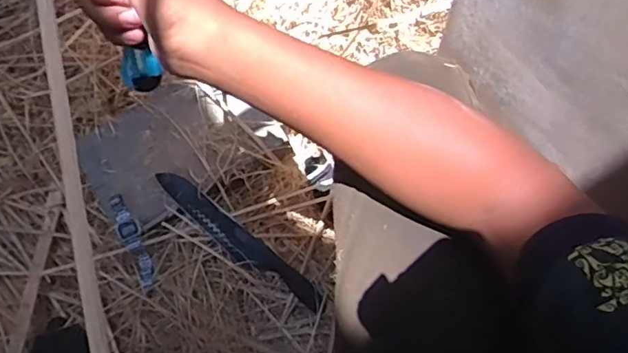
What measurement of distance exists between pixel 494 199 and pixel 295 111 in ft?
0.464

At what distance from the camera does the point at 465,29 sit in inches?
27.85

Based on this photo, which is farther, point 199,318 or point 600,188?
point 199,318

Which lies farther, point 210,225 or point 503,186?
point 210,225

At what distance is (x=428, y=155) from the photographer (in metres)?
0.349

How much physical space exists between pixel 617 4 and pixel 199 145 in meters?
0.561

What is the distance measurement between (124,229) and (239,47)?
520mm

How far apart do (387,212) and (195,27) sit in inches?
7.80

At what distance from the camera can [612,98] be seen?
1.807ft

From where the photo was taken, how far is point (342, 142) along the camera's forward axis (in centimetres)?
36.0

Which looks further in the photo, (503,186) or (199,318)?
(199,318)

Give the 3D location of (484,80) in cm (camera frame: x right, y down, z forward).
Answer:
(23.5, -13.3, 73.2)

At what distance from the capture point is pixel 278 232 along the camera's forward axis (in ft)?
2.726

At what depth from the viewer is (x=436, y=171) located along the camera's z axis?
1.155 feet

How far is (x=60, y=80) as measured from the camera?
1.140 ft

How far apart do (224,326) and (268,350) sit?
7.1 cm

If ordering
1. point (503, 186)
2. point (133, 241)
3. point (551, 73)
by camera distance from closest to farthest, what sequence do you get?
point (503, 186) < point (551, 73) < point (133, 241)

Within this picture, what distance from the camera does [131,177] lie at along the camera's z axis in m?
0.807

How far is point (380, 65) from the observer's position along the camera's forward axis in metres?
0.444

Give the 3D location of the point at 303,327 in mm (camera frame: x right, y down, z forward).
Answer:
(-15, 212, 763)

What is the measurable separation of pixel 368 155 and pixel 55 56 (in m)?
0.211

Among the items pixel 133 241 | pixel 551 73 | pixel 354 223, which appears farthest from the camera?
pixel 133 241

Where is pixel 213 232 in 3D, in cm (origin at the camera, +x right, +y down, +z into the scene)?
(-14.3, 8.1, 78.3)
